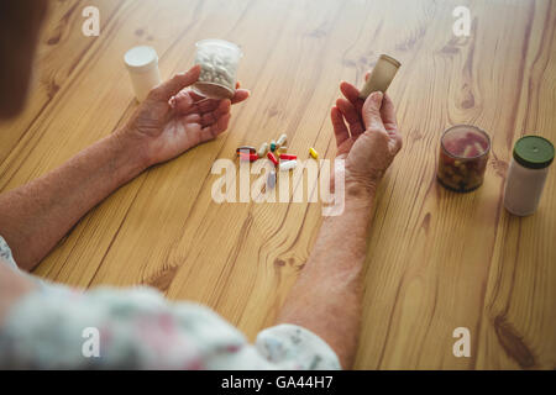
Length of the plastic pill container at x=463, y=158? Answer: 0.070 meters.
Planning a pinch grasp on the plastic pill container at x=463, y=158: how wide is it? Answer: 0.048 meters.
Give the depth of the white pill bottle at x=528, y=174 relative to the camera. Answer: 0.820 meters.
